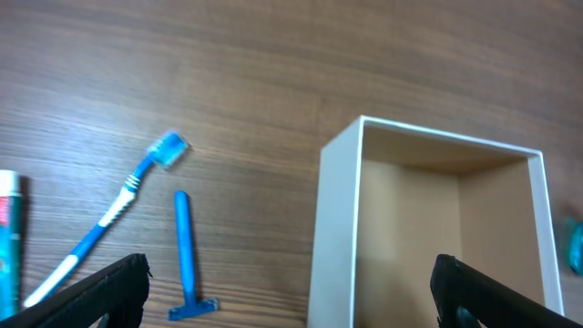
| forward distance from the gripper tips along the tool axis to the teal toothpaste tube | 5.6 inches. |
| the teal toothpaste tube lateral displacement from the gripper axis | Left by 9.3 inches. |
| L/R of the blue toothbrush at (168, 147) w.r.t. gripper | Left. |
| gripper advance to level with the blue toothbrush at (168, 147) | 7.7 inches. |
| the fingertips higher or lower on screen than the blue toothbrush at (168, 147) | Lower. |
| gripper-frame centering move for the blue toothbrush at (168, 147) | Left by 4.7 inches / down by 1.6 inches. |
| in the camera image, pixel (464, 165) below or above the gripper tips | Above. |
